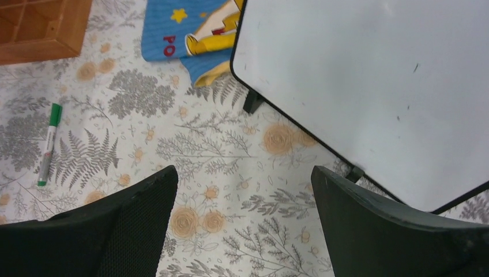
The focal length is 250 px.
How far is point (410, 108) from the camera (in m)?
0.221
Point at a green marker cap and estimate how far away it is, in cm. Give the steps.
Pixel: (55, 119)
Edges: (54, 126), (57, 103)
Size in the image = √((57 - 54)² + (126 - 103)²) = 23 px
Real size ≈ 3.9 cm
Distance = focal length · real size / size in the image = 250 · 3.9 / 23 = 42.4 cm
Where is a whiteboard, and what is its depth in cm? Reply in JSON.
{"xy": [369, 66], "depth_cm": 22.7}
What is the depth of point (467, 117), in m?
0.196
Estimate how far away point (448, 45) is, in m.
0.184
